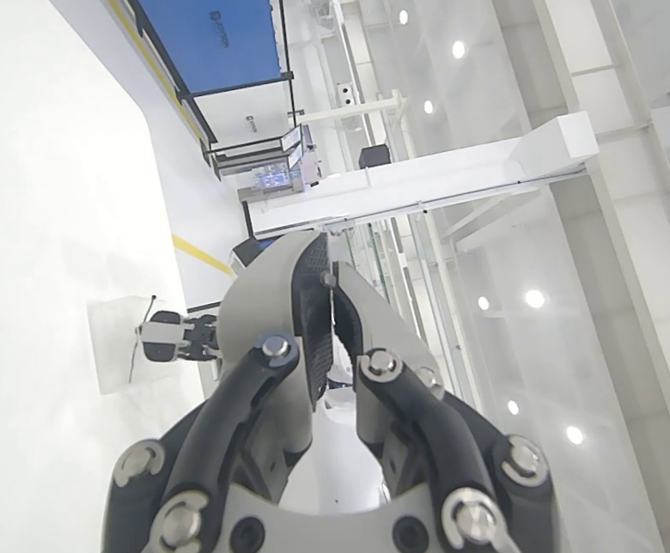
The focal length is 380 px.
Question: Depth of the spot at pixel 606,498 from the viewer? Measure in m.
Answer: ~3.69 m

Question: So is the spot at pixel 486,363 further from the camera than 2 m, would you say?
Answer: yes

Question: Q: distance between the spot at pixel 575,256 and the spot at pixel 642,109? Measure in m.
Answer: ~1.33 m

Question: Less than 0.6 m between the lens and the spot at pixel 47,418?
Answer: yes

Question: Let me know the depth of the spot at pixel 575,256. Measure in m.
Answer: ~3.53 m

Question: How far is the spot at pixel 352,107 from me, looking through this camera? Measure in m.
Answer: ~4.23 m

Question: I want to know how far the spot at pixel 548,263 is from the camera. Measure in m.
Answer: ~3.75 m

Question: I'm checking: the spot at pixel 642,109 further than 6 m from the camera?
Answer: no

